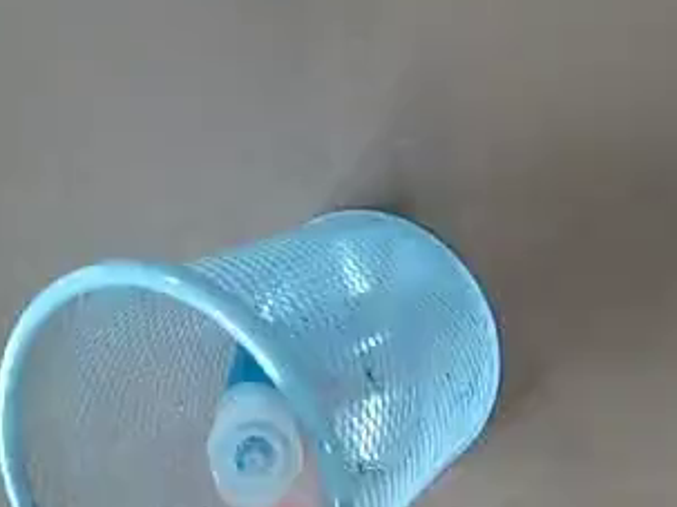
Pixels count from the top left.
Question: The spot at pixel column 170, row 179 — depth?
Answer: 11.1 inches

Question: Give me the range from the camera to the pale blue pen @ column 249, row 452.
Answer: 6.5 inches

Question: How far apart are the spot at pixel column 517, row 436 and the pale blue pen @ column 249, row 452 in real space, point to point?
Answer: 4.0 inches

Question: Need the farther of the spot at pixel column 342, row 331 and the spot at pixel column 300, row 146 from the camera.
Answer: The spot at pixel column 300, row 146

Question: How far into the scene is the spot at pixel column 340, row 396, counting from the camera?
Answer: 6.5 inches

Question: What distance is the spot at pixel column 517, row 436 from the camera at?
Answer: 9.4 inches

